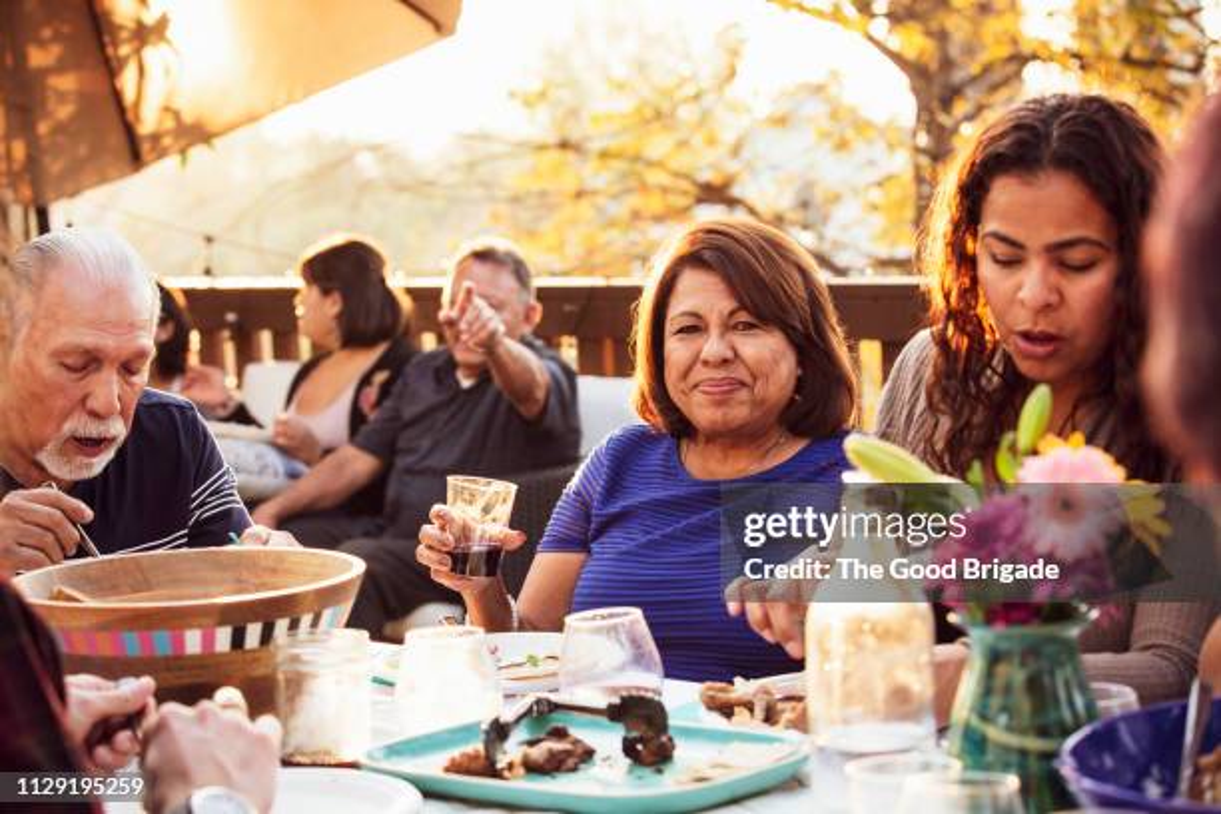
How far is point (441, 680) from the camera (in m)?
1.813
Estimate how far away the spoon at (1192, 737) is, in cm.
128.7
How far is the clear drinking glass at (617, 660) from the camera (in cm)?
179.4
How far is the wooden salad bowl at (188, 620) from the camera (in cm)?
166.0
